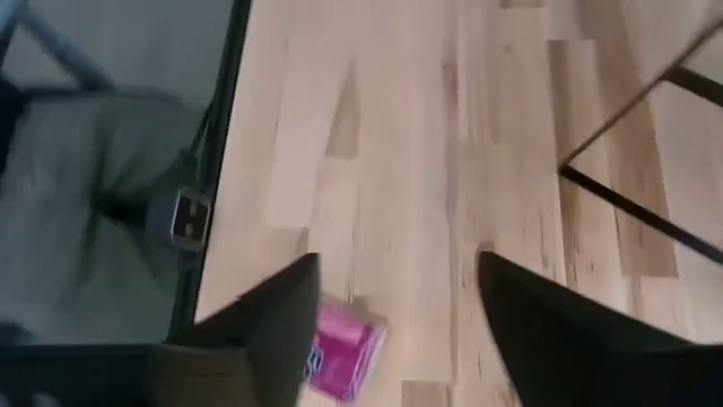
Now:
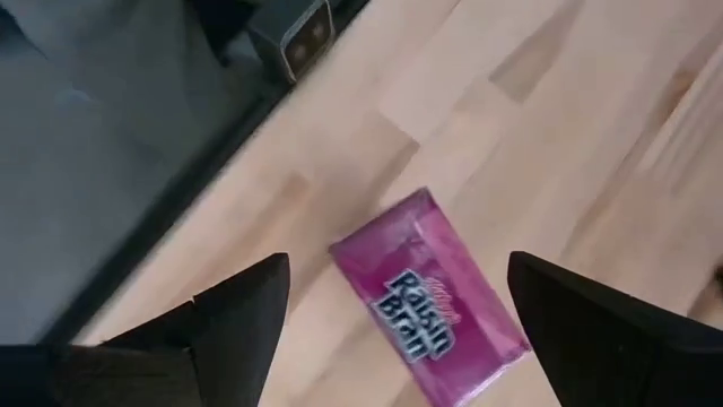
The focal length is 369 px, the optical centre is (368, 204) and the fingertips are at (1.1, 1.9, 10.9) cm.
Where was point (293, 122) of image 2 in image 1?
[218, 272]
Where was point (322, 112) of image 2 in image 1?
[233, 252]
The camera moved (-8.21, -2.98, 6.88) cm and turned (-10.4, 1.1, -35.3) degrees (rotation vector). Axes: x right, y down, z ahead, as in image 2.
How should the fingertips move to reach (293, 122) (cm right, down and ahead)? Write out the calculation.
In image 1: (218, 272)
Lens distortion: small
Without the rotation = (218, 272) rotated by (10.4, -1.1, 35.3) degrees = (217, 106)
Shift in x = 217 - 293 = -76 px
Pixels from centre = 217 - 368 = -151 px
Depth = (focal length * move right - pixels from centre * move ahead) / shift = (369 * (-8.21) - (-151) * 6.88) / (-76) = (-3029.49 - (-1038.88)) / (-76) = -1990.61 / (-76) = 26.2 cm
Right of the camera = (x - centre x) * depth / focal length = (293 - 368) * 26.2 / 369 = -5.3 cm
Down from the camera = (y - centre y) * depth / focal length = (122 - 204) * 26.2 / 369 = -5.8 cm
From the fingertips = (right, down, depth) - fingertips = (-5.3, -5.8, 26.2) - (1.1, 1.9, 10.9) = (-6.4, -7.7, 15.3) cm
Between the fingers? no
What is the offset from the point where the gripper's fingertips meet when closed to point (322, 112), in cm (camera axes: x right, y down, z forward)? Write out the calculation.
In image 1: (233, 252)
Lens distortion: small
Without the rotation = (233, 252) rotated by (10.4, -1.1, 35.3) degrees = (241, 98)
Shift in x = 241 - 322 = -81 px
Pixels from centre = 241 - 368 = -127 px
Depth = (focal length * move right - pixels from centre * move ahead) / shift = (369 * (-8.21) - (-127) * 6.88) / (-81) = (-3029.49 - (-873.76)) / (-81) = -2155.73 / (-81) = 26.6 cm
Right of the camera = (x - centre x) * depth / focal length = (322 - 368) * 26.6 / 369 = -3.3 cm
Down from the camera = (y - centre y) * depth / focal length = (112 - 204) * 26.6 / 369 = -6.6 cm
From the fingertips = (right, down, depth) - fingertips = (-3.3, -6.6, 26.6) - (1.1, 1.9, 10.9) = (-4.4, -8.5, 15.7) cm
Between the fingers? no
